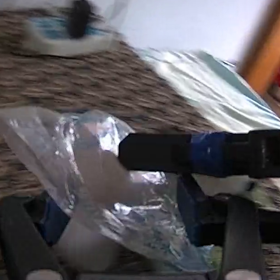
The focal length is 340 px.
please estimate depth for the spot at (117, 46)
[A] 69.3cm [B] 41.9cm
A
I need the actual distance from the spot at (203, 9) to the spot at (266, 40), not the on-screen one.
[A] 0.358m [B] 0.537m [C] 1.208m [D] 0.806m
B
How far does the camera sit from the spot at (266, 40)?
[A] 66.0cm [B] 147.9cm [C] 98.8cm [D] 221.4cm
B
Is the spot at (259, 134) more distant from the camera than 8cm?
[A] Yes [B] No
A
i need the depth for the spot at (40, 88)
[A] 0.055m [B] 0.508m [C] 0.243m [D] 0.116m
B
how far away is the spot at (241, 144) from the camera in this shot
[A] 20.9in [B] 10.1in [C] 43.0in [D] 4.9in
D
